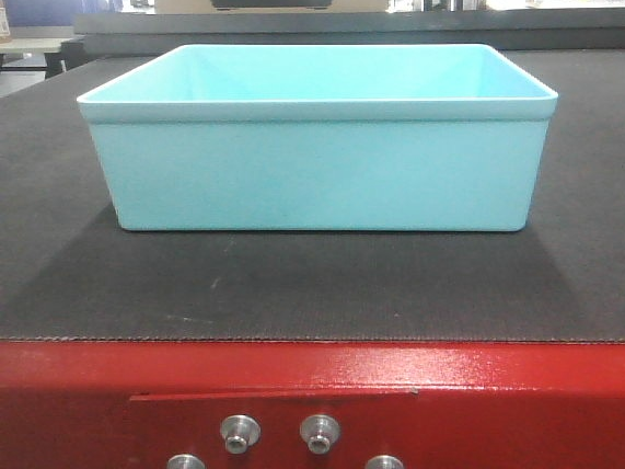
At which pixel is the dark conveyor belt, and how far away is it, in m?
(610, 236), 0.386 m
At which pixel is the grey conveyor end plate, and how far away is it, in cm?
(522, 31), 107.1 cm
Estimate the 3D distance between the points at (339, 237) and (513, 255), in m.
0.12
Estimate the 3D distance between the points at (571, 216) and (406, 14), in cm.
76.5
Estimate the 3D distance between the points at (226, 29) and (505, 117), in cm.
89.8
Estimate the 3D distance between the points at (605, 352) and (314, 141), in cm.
21.5
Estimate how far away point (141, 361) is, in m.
0.28
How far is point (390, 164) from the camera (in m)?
0.37
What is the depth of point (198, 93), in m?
0.58
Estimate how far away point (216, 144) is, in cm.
36.6
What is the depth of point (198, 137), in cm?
36.4
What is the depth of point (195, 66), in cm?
57.4
